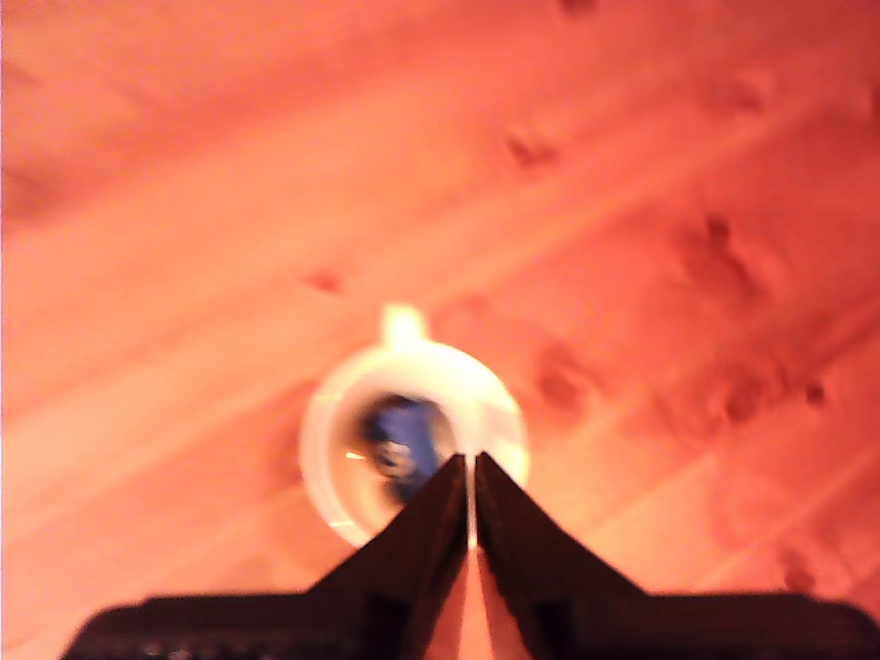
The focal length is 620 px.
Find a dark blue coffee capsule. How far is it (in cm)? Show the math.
Pixel: (399, 422)
Endpoints: (372, 451), (433, 445)
Apparent size = sqrt((433 - 372)^2 + (451 - 445)^2) = 61 px
True size ≈ 2.9 cm
Depth = focal length * true size / apparent size = 620 * 2.9 / 61 = 29.5 cm
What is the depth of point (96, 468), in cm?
29.8
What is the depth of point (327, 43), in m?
0.402
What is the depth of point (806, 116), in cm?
43.3
